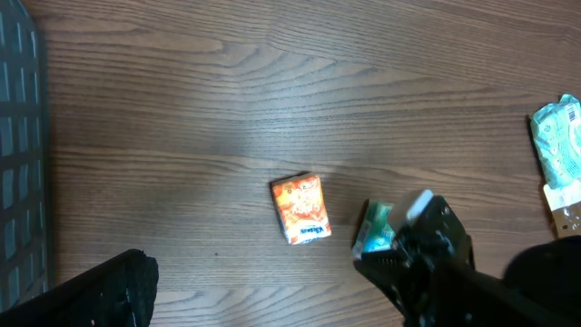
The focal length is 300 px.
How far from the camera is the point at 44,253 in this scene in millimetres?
272

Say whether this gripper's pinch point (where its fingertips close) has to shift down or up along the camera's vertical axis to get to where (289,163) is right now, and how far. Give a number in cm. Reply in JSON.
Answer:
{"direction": "up", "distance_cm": 3.4}

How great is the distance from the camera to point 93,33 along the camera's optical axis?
281mm

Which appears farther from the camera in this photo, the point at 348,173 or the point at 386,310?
the point at 386,310

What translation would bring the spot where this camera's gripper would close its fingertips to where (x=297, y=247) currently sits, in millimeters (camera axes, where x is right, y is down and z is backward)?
(7, 70, -273)

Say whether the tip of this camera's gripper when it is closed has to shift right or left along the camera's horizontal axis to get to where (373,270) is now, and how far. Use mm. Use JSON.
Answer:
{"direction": "right", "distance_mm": 83}

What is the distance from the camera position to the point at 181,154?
0.318 metres

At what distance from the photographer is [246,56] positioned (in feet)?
1.048

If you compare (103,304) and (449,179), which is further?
(449,179)

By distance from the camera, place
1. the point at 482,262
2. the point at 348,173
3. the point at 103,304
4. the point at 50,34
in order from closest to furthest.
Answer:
the point at 103,304 → the point at 50,34 → the point at 348,173 → the point at 482,262

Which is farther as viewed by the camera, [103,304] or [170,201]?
[170,201]

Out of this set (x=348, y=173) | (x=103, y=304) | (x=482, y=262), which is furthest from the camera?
(x=482, y=262)

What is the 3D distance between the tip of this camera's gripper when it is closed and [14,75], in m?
0.248

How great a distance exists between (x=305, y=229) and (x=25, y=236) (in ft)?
0.817

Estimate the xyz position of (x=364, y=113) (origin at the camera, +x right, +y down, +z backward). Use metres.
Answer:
(0.089, -0.063, -0.364)

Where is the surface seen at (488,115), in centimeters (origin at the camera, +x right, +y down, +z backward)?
(27.7, -6.8, -41.1)

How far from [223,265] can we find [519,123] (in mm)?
458

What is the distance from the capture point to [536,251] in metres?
0.167

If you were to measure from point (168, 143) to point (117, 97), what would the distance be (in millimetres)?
66

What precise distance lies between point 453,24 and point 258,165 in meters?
0.308

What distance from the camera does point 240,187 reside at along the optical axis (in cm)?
33.9

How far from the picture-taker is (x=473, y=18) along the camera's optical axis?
383 mm

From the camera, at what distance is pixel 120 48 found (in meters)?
0.289

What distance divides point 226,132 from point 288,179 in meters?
0.090

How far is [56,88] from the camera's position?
280 millimetres

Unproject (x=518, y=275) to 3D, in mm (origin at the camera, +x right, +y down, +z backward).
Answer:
(127, 62, -163)

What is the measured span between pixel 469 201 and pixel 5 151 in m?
0.510
